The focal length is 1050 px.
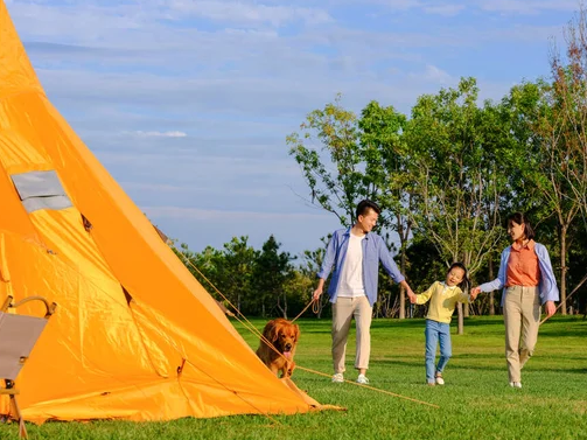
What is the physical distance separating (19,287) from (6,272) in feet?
0.53

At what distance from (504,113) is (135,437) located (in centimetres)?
4000

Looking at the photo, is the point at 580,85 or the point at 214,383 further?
the point at 580,85

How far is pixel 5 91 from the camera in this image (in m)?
8.74

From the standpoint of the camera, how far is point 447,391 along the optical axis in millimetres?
11613

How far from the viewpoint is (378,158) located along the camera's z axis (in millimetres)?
49821

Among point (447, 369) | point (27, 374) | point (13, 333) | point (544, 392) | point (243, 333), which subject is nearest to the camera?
point (13, 333)

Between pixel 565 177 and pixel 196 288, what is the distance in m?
36.4

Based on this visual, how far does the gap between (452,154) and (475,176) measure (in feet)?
5.47

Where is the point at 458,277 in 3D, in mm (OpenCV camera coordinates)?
(2100, 730, 13337)

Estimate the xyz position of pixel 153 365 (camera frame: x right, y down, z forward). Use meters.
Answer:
(-1.20, 1.25, 8.95)

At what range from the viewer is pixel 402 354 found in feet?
96.1

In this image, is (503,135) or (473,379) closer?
(473,379)

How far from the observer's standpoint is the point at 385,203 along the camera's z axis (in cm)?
4762

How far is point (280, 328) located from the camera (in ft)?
36.2

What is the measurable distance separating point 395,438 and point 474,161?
37.9 metres

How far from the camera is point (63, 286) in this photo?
28.4ft

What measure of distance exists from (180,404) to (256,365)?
27.9 inches

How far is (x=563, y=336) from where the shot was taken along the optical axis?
37151 mm

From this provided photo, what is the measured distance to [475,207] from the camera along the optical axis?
153 ft

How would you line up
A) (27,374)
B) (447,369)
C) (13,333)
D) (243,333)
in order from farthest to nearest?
1. (243,333)
2. (447,369)
3. (27,374)
4. (13,333)

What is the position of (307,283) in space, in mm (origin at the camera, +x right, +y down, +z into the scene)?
(693, 3119, 51734)

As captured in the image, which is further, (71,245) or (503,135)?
(503,135)
